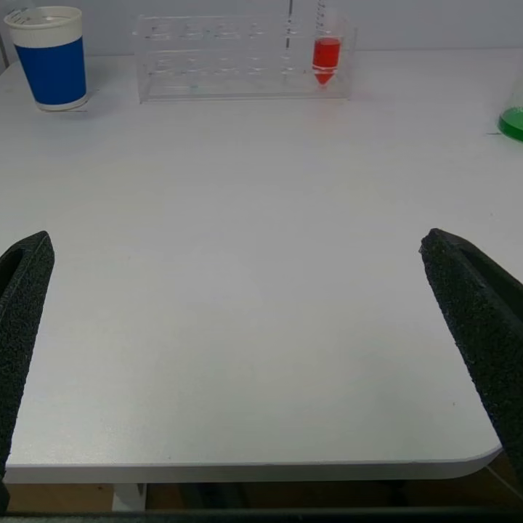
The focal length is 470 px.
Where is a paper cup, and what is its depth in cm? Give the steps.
Location: (43, 26)
Endpoints: (21, 60), (83, 56)
Apparent size = sqrt((83 - 21)^2 + (60 - 56)^2) = 62 px
Actual size ≈ 6.4 cm
Distance = focal length * actual size / apparent size = 470 * 6.4 / 62 = 48.5 cm
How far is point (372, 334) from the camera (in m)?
0.271
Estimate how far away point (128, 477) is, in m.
0.220
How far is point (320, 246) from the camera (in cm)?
33.2
